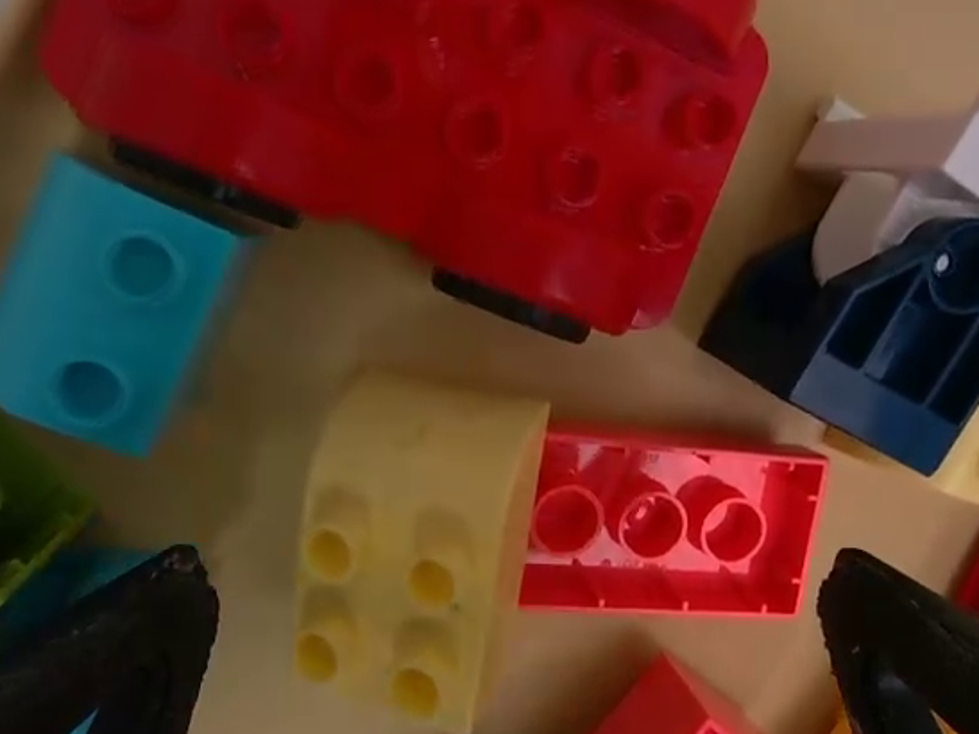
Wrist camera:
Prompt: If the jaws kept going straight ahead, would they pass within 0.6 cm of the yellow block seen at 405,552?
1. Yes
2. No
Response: 2

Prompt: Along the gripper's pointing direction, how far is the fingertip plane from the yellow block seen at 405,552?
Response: 0.8 cm

